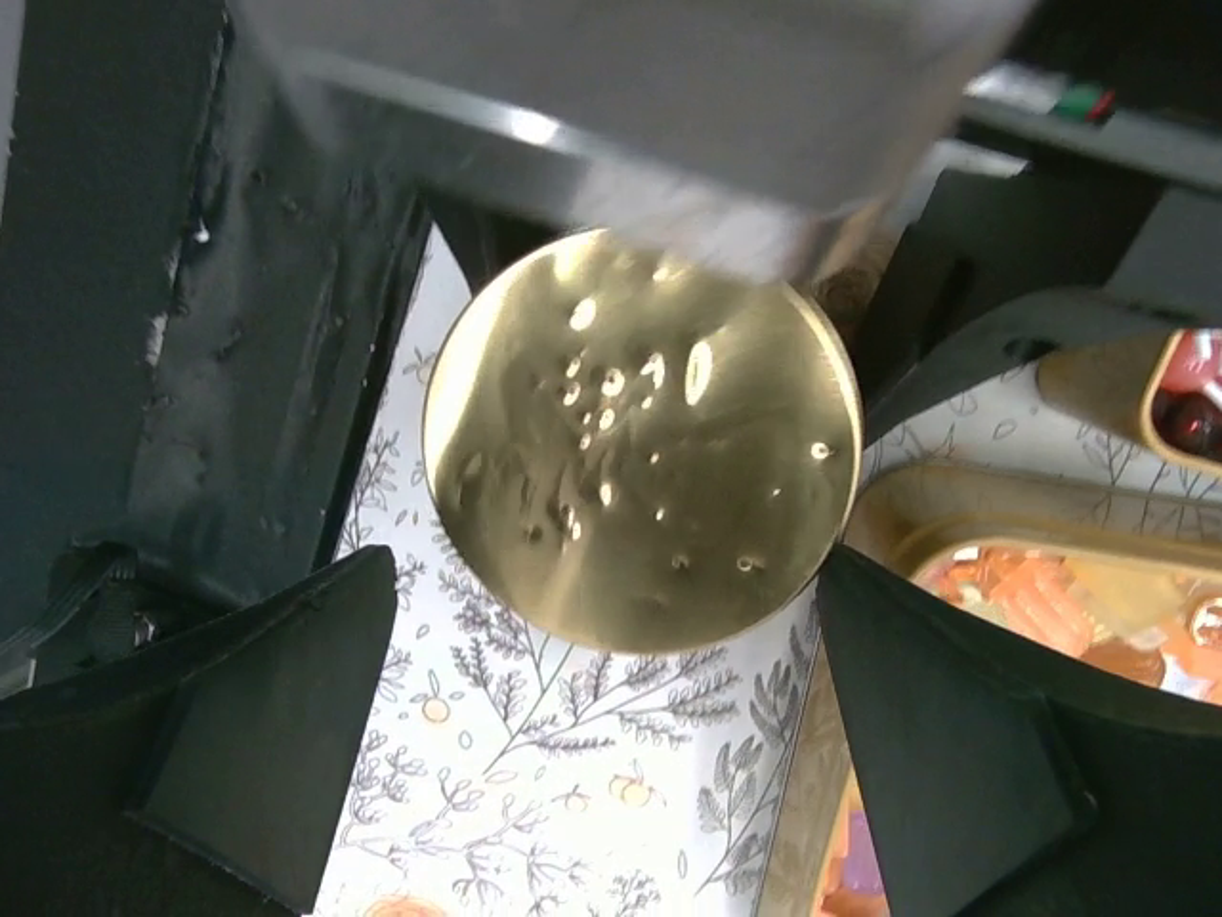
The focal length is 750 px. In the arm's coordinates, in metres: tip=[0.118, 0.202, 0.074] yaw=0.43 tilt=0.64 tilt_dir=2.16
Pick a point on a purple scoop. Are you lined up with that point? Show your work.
Purple scoop: pixel (860, 877)
Going straight down, the gripper lands at: (604, 563)
Gap right in the picture ≈ 0.068 m
Gap up in the picture ≈ -0.115 m
Picture right, in the arm's axes = (cos(yaw), sin(yaw)) = (cos(0.43), sin(0.43)) = (0.909, 0.417)
Picture up, in the arm's axes = (-sin(yaw), cos(yaw)) = (-0.417, 0.909)
Move = gap right * picture right + gap up * picture up = 0.068 * (0.909, 0.417) + (-0.115) * (-0.417, 0.909) = (0.110, -0.076) m
Goal = tip + move = (0.118, 0.202) + (0.110, -0.076) = (0.228, 0.126) m
Length of the move = sqrt(0.110^2 + (-0.076)^2) = 0.134 m
Lined up (within 0.02 m)? 0.134 >= 0.02, so no
